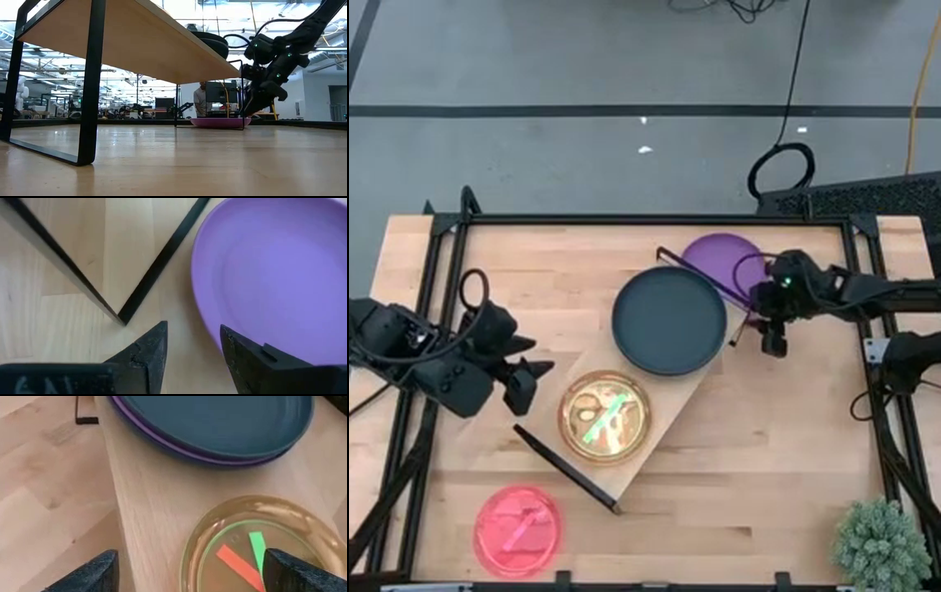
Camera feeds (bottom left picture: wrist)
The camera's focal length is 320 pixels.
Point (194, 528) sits 24.2 cm from the camera.
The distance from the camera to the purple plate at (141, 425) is 24.4 cm.
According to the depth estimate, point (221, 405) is 28.9 cm from the camera.
